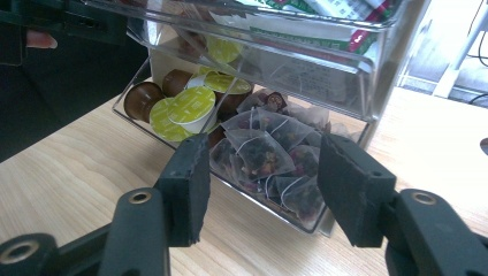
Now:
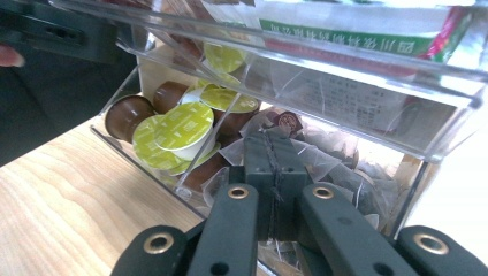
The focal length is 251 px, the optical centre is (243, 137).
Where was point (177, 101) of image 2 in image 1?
[184, 86]
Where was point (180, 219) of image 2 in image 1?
hidden
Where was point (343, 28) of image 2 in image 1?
[300, 34]
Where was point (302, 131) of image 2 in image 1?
[286, 108]
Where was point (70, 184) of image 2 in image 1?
[92, 159]
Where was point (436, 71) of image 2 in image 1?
[356, 58]
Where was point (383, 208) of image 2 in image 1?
hidden
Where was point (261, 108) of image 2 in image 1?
[254, 91]
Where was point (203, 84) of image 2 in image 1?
[204, 72]
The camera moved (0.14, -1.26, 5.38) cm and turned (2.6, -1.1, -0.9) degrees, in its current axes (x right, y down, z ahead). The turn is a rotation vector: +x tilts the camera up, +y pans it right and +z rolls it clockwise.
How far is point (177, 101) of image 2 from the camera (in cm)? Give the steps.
Match in image 1: (184, 86)
Lens distortion: small
Without the rotation = (184, 86) rotated by (-2.6, 1.1, 0.9) degrees = (190, 97)
Parallax in x = 190 - 177 = 13 px
Pixels from centre = 190 - 243 = -53 px
Depth = (focal length * move right - pixels from centre * move ahead) / parallax = (251 * 0.14 - (-53) * 5.38) / 13 = (35.14 - (-285.14)) / 13 = 320.28 / 13 = 24.6 cm
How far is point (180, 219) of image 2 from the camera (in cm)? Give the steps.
Match in image 1: hidden, so can't triangulate
Depth ≈ 24.7 cm
